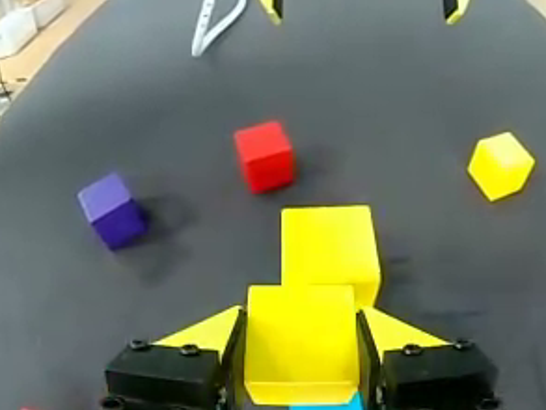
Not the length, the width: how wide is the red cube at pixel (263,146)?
3.2 centimeters
